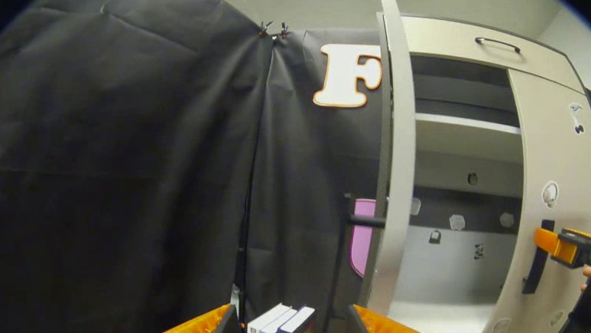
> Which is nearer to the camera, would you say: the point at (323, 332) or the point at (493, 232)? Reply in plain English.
The point at (493, 232), by the look of it.
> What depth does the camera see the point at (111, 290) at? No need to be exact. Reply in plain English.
Maybe 310mm.
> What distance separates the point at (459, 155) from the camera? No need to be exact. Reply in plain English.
It's 554mm away.
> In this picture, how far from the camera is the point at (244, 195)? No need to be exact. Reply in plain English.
It's 643mm away.
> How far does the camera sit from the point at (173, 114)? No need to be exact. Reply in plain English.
Somewhere near 451mm.
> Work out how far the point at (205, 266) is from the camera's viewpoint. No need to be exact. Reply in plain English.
550mm.
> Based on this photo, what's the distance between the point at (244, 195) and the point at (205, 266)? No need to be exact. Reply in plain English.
Best guess: 239mm.
